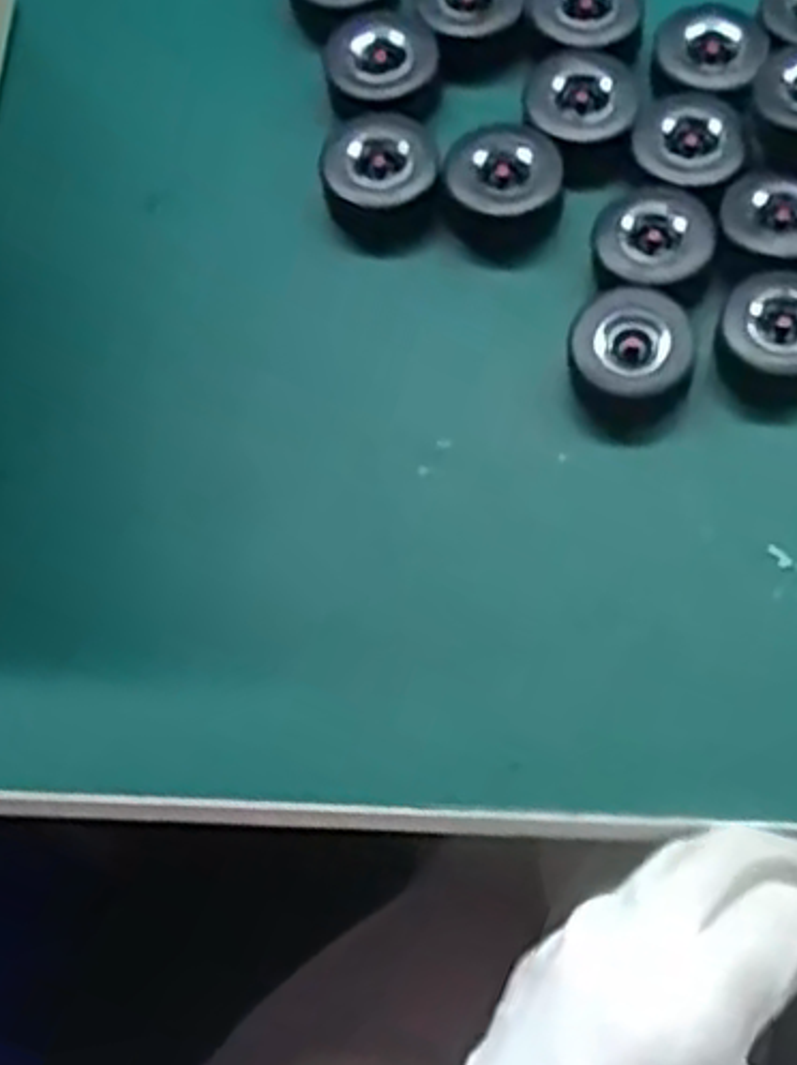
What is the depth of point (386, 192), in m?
0.418
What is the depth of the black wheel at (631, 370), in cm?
40.2
